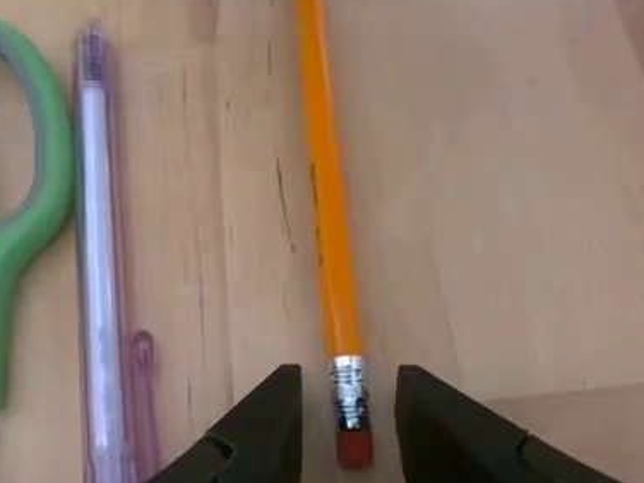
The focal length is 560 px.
fingertips to the orange pencil at 324,185, full move in tool frame pls -> left by 1 centimeter, then up by 3 centimeters, then forward by 3 centimeters
